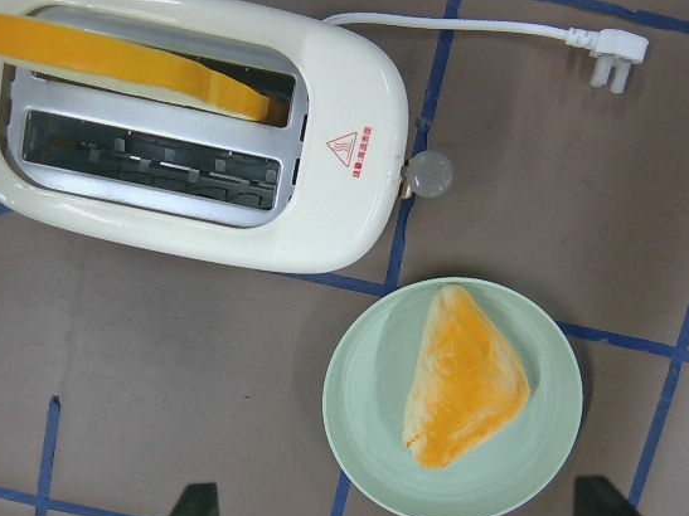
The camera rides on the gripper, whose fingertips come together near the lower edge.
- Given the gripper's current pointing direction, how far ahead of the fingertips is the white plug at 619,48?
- 26.6 centimetres from the fingertips.
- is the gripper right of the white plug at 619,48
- no
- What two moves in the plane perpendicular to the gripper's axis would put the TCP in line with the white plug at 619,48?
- The gripper should go 17.7 centimetres right and 19.8 centimetres up.
